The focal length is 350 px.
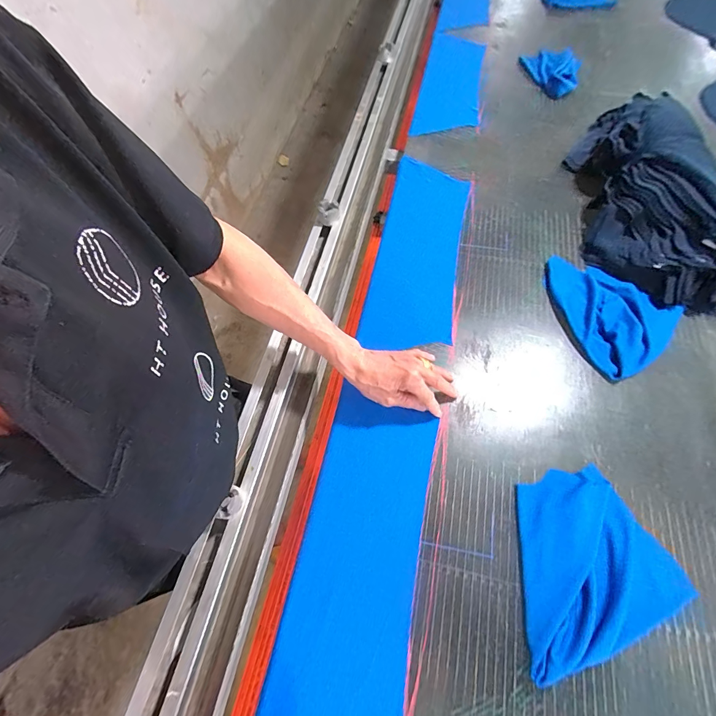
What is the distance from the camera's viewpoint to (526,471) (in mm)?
452

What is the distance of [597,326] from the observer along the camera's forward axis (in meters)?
0.529

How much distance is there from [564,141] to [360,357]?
0.655 metres

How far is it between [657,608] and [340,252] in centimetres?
62.6

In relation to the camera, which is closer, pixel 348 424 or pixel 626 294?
pixel 348 424

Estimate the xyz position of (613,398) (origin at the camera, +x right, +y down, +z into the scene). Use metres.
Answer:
(0.357, 0.056, 0.487)

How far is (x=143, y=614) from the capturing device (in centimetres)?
104.0

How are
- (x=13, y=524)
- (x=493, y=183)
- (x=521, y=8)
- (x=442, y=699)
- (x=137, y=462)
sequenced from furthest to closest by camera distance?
1. (x=521, y=8)
2. (x=493, y=183)
3. (x=442, y=699)
4. (x=137, y=462)
5. (x=13, y=524)

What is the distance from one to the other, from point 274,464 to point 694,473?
1.759 ft

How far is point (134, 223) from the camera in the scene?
0.765ft

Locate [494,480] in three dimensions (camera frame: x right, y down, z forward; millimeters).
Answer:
(176, 158, 451)

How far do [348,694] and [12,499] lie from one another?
0.395 meters

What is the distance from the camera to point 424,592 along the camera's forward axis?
404mm

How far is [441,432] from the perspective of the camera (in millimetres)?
483

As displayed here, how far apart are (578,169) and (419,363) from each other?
0.534 meters

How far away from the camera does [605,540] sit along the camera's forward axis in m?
0.404

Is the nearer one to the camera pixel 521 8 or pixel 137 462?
pixel 137 462

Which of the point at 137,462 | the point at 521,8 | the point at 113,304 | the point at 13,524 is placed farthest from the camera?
the point at 521,8

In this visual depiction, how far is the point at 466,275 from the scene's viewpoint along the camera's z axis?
0.593 meters

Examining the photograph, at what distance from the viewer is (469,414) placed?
49.3cm

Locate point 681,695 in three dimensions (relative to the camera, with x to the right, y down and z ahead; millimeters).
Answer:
(324, 337, 349)

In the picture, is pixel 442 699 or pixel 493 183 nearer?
pixel 442 699

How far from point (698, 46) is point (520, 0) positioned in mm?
443
